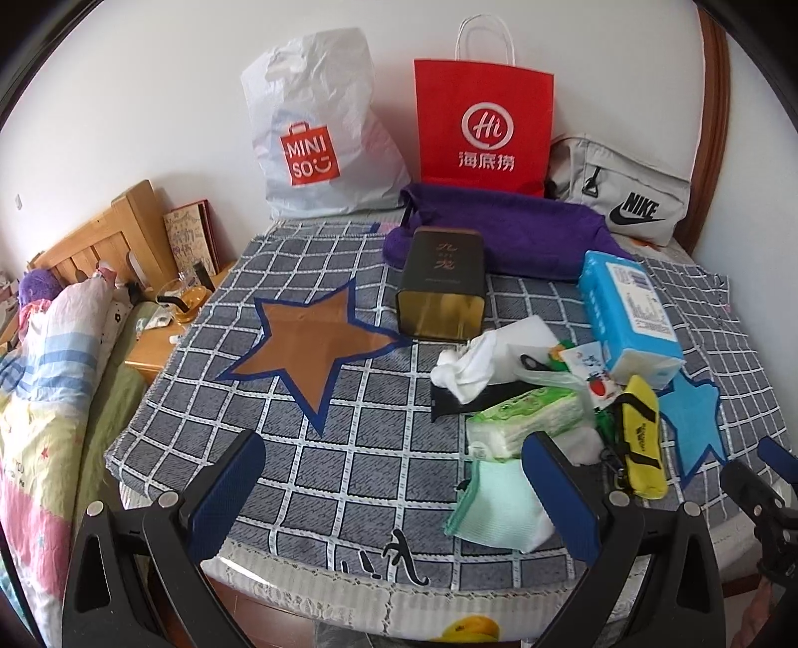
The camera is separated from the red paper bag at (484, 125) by 15.3 inches.
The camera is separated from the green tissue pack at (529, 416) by 7.0 inches.
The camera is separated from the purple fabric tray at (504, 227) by 17.3 inches.
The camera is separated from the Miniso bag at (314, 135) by 14.0 inches.
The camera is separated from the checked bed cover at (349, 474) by 8.6 inches.
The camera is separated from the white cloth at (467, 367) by 8.6 inches.
